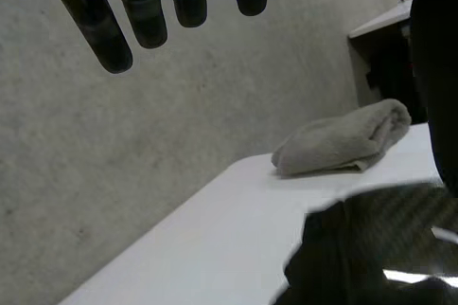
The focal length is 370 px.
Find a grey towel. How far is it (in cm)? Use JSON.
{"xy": [342, 139], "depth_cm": 60.1}
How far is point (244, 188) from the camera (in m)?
0.75
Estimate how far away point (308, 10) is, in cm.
141.6
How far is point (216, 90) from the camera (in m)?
0.96
